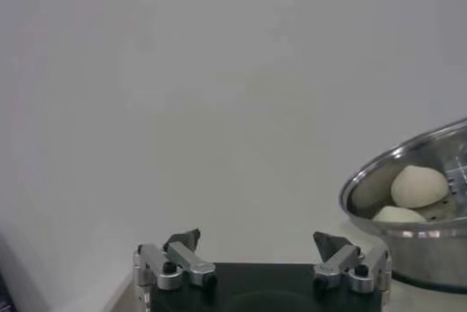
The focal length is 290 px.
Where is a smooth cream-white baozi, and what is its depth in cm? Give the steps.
Pixel: (418, 188)
Opposite edges: (419, 167), (419, 206)
Apparent size = 206 − 167 = 39 px
Physical size ≈ 5.9 cm
Depth = focal length × physical size / apparent size = 290 × 5.9 / 39 = 43.9 cm
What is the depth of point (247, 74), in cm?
63.2
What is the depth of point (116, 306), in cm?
55.5
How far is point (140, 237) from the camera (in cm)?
66.2
